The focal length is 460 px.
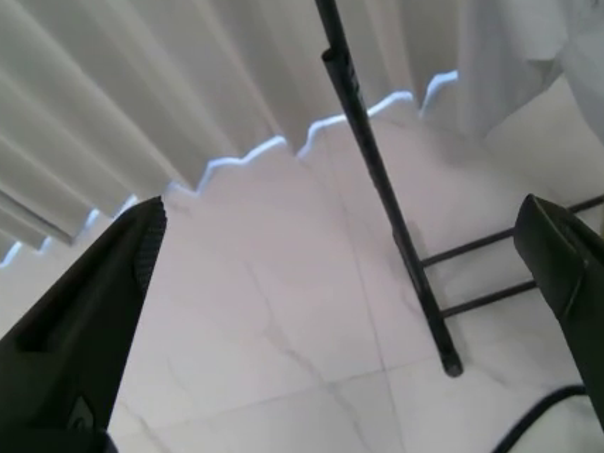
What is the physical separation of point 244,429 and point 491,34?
99.3cm

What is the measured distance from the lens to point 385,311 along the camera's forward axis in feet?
3.78

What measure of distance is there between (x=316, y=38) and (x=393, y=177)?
454 millimetres

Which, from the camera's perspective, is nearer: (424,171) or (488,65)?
(488,65)

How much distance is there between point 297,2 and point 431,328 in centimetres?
89.9

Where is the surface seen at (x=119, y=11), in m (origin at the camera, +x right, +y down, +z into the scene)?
(-0.453, -0.533, 1.124)

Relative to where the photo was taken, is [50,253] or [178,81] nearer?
[178,81]

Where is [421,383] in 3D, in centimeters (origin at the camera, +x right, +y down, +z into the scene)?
(27.0, 35.5, 103.5)

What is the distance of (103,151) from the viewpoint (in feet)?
4.66

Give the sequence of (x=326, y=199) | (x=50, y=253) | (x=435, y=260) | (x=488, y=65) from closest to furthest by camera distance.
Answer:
(x=488, y=65) < (x=435, y=260) < (x=326, y=199) < (x=50, y=253)

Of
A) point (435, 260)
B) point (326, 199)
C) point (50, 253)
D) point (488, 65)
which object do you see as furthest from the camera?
point (50, 253)

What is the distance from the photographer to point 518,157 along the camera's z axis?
125.1cm

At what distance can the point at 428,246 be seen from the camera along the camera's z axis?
1.20 metres

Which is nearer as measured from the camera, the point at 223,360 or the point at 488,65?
the point at 488,65

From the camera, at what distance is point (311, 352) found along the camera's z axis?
1.16 m

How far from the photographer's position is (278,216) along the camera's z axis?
1.44m

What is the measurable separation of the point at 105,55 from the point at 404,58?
2.776ft

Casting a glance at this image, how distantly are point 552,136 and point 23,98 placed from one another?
1442mm

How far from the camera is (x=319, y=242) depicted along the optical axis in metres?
1.33

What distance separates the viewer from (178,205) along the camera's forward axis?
1610 millimetres

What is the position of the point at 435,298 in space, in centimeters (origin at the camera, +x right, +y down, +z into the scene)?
(32.9, 17.7, 112.6)

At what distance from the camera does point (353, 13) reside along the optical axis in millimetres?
1247

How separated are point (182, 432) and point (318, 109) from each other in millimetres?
1044
